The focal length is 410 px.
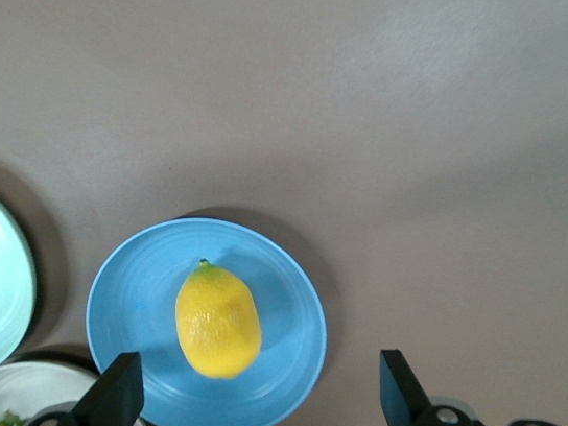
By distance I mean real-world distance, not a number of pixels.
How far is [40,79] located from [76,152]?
6.2 cm

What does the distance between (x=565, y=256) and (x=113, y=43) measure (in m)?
0.392

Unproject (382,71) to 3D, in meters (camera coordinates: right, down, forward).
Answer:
(0.073, -0.105, 0.298)

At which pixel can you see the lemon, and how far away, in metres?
[219,320], 0.282 metres

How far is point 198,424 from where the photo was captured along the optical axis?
353 millimetres

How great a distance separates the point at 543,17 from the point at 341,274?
24.0cm

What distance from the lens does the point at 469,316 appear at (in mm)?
335

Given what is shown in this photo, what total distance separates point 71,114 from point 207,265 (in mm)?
163

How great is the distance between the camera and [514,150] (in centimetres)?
30.3

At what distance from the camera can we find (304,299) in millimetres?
329

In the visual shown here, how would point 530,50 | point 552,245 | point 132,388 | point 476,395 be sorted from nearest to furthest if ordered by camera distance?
1. point 132,388
2. point 530,50
3. point 552,245
4. point 476,395

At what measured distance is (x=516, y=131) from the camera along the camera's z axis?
0.300 m

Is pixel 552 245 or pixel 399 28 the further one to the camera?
pixel 552 245

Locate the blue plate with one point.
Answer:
[288,346]

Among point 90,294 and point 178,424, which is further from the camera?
point 178,424

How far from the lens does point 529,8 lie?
0.921 feet

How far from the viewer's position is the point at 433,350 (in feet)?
1.127

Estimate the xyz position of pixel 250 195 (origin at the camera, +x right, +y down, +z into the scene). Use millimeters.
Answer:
(-27, -14, 326)

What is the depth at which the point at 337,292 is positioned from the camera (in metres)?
0.338
